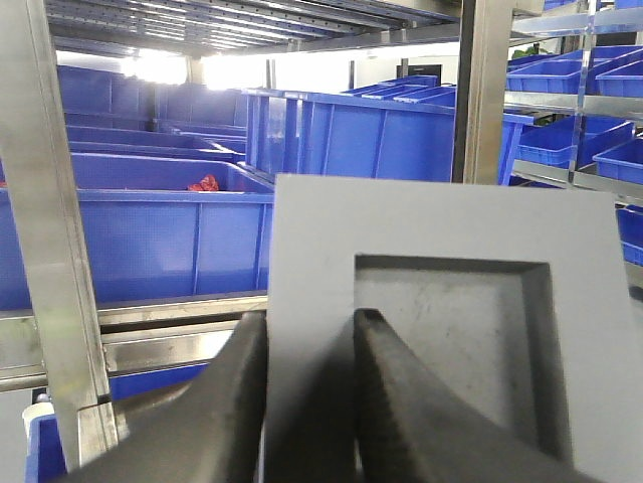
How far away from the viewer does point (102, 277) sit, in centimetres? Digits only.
69
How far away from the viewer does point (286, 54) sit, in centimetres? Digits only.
154
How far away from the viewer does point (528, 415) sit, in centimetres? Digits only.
12
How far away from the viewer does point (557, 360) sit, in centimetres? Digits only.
11
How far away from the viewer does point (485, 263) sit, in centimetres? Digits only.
12
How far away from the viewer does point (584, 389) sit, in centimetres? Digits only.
11
